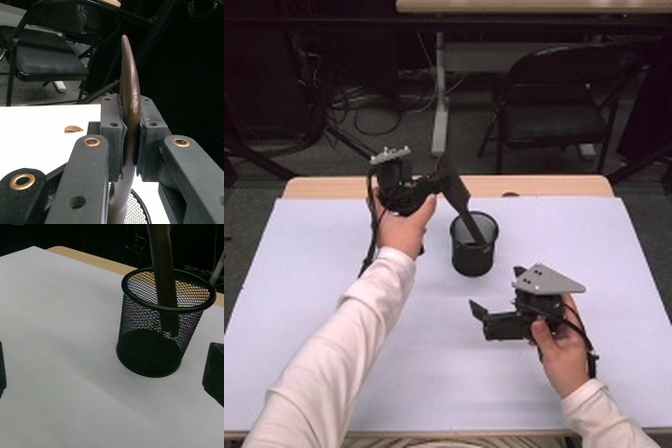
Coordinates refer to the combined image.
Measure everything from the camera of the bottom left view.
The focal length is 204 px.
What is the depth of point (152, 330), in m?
0.196
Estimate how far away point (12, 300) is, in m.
0.367
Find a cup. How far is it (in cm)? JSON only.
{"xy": [160, 333], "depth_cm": 19.6}
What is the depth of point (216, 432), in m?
0.189
